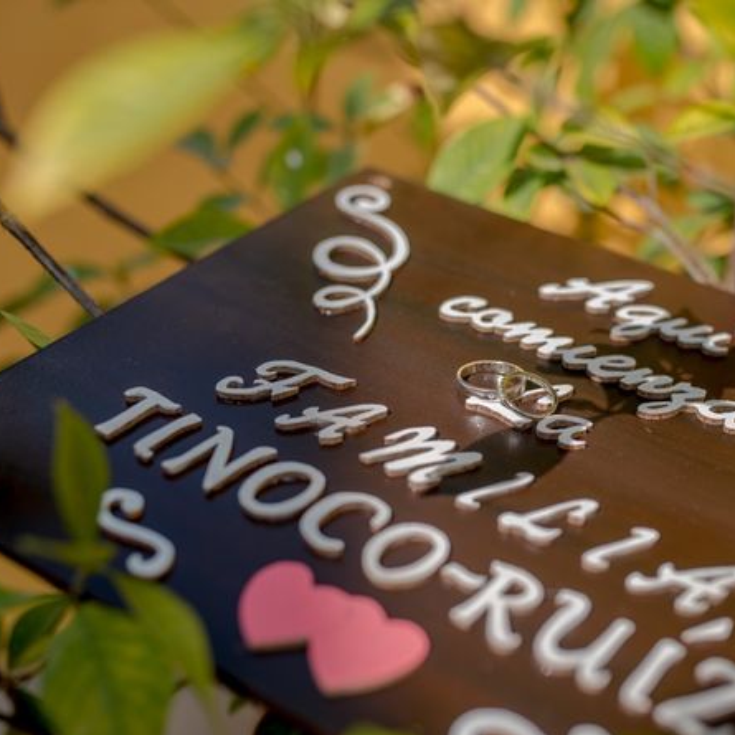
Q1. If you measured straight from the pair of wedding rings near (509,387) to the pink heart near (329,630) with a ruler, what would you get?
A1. roughly 0.114 meters

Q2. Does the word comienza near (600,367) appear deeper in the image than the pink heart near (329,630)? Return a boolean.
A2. true

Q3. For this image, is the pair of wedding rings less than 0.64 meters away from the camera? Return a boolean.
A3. true

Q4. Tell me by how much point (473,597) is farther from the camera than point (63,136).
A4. roughly 0.120 meters

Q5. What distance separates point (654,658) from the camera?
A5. roughly 0.426 meters

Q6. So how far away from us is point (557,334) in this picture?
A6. roughly 0.547 meters

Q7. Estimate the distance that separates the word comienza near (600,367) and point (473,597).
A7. roughly 0.117 meters

